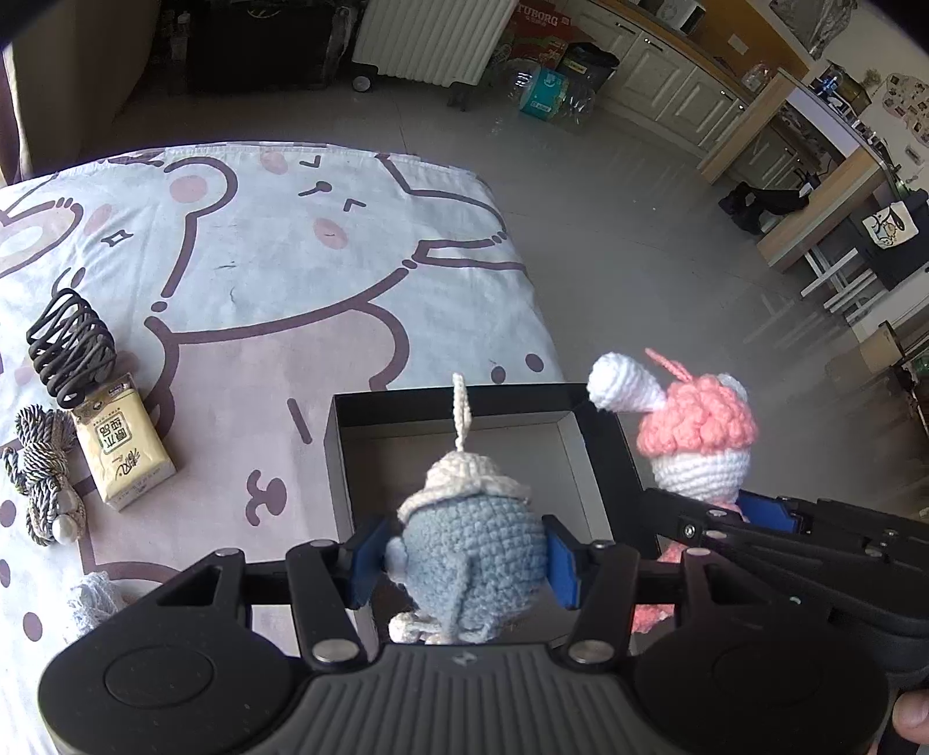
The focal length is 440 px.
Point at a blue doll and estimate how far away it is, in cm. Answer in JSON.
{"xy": [469, 554], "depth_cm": 11.7}
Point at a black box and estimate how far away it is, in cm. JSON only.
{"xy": [546, 436], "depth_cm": 35.9}
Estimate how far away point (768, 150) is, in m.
1.64
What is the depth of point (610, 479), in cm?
31.5
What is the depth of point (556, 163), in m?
0.99
